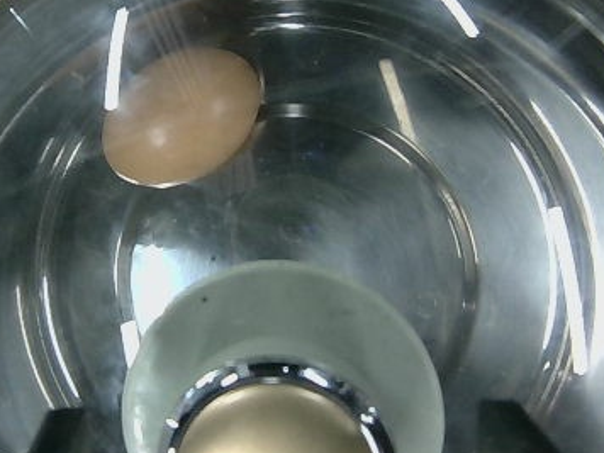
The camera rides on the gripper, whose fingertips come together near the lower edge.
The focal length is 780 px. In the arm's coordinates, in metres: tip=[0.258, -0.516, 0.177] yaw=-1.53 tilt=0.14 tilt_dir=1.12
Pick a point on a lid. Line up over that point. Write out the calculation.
Lid: at (445, 131)
Spot straight below the gripper: (280, 438)
Offset right in the picture ≈ 0.052 m
Offset up in the picture ≈ 0.061 m
Picture right, in the arm's axes = (cos(yaw), sin(yaw)) = (cos(-1.53), sin(-1.53)) = (0.041, -0.999)
Picture up, in the arm's axes = (-sin(yaw), cos(yaw)) = (0.999, 0.041)
Move = offset right × picture right + offset up × picture up = 0.052 × (0.041, -0.999) + 0.061 × (0.999, 0.041) = (0.063, -0.049) m
New position = tip + move = (0.258, -0.516) + (0.063, -0.049) = (0.321, -0.565) m
Distance to move = √(0.063² + (-0.049)²) = 0.080 m
Already lined up (within 0.02 m)? 0.080 ≥ 0.02, so no
